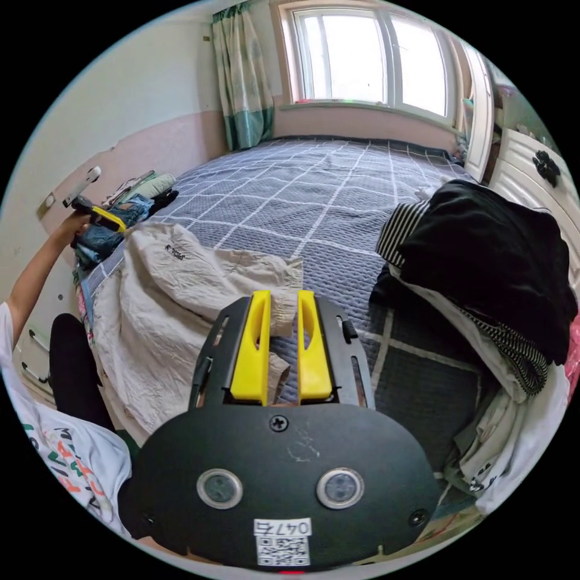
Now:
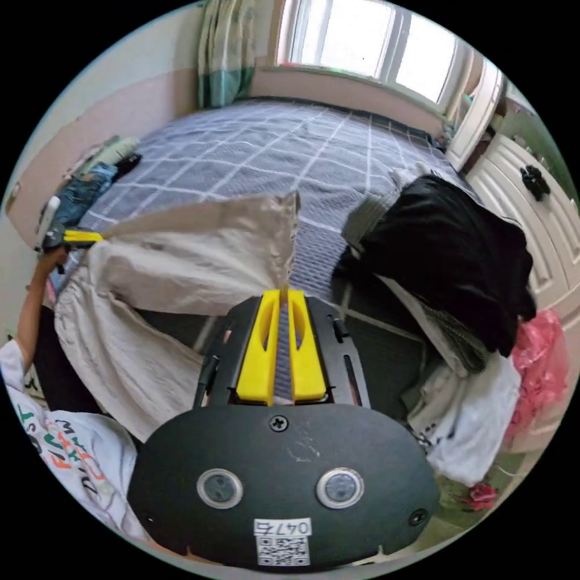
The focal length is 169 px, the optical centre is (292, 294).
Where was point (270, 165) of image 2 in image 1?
[298, 197]
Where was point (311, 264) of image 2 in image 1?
[346, 291]
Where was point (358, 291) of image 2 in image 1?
[401, 318]
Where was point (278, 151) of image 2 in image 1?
[305, 183]
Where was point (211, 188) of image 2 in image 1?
[242, 220]
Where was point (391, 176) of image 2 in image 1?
[417, 195]
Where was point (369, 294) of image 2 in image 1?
[413, 320]
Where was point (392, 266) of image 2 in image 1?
[440, 274]
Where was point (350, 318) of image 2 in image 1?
[393, 348]
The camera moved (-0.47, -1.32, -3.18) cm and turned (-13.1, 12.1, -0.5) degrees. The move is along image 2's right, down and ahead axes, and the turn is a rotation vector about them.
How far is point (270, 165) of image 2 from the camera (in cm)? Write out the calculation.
Same point in image 1: (298, 197)
Lens distortion: too large to triangulate
Depth by eye ~ 41.9 cm
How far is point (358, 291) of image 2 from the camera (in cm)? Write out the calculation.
Same point in image 1: (401, 318)
Lens distortion: too large to triangulate
Depth by eye ~ 28.0 cm
